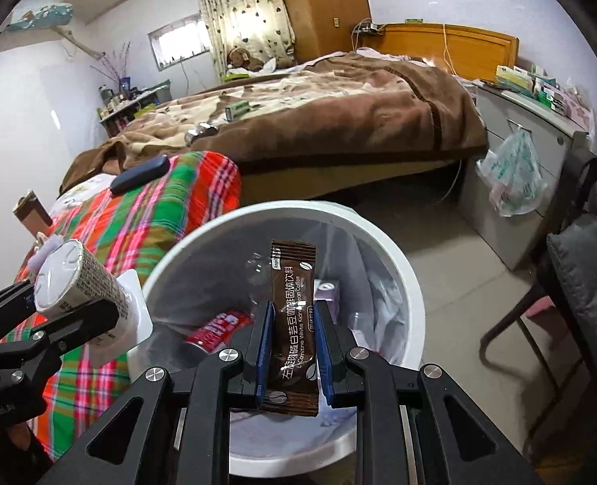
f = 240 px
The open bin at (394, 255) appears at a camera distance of 177 mm.
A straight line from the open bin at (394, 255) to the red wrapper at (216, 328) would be 180 mm long.
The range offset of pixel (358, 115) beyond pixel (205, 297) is 350 mm.
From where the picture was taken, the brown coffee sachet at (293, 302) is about 116 mm away.
